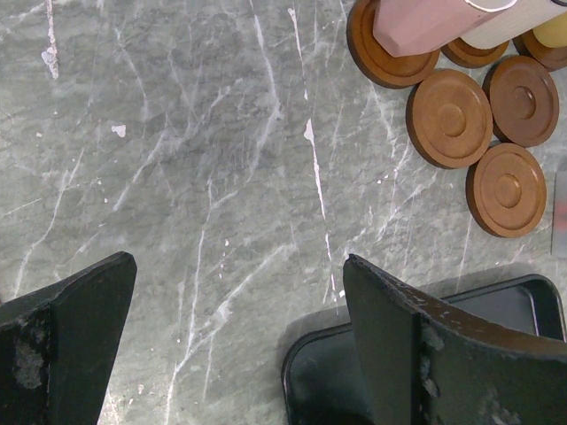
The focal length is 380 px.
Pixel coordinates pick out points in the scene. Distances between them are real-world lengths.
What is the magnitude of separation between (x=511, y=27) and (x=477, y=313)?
0.305 metres

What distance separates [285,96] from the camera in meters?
0.377

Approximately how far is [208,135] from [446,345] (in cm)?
30.5

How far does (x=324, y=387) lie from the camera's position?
37.4 cm

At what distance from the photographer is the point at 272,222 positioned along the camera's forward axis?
0.365 m

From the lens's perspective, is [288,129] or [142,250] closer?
[142,250]

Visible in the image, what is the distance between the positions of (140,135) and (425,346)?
11.93 inches

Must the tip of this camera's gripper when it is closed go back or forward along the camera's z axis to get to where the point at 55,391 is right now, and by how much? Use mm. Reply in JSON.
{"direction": "back", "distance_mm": 65}

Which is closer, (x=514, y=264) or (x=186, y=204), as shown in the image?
(x=186, y=204)

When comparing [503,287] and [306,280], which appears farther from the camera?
[503,287]

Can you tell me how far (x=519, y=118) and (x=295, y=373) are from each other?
15.40 inches

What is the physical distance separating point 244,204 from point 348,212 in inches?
4.32

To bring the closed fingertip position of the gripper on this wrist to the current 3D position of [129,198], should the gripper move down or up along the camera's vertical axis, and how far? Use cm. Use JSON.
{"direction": "up", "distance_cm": 3.0}

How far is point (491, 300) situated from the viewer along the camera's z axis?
1.485 feet

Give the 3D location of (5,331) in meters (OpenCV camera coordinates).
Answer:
(-0.053, 0.023, 0.068)

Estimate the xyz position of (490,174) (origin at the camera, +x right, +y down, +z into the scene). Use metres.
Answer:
(0.234, -0.043, 0.452)

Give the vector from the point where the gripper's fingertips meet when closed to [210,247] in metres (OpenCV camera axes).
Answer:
(-0.048, 0.013, 0.195)

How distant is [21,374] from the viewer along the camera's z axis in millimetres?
70

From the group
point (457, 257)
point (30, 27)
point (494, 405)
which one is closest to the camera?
point (494, 405)

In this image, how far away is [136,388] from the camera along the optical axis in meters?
0.314

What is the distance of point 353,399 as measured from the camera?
15.14 inches

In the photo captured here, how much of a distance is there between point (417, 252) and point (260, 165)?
19.6 centimetres

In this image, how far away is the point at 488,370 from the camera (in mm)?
63

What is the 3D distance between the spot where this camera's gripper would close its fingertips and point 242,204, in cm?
21.0

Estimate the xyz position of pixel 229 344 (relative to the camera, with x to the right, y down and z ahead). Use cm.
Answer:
(-4.9, 12.1, 34.5)

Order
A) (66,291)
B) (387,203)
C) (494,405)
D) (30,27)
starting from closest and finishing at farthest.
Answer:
(494,405) → (66,291) → (30,27) → (387,203)

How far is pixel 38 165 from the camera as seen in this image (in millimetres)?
296
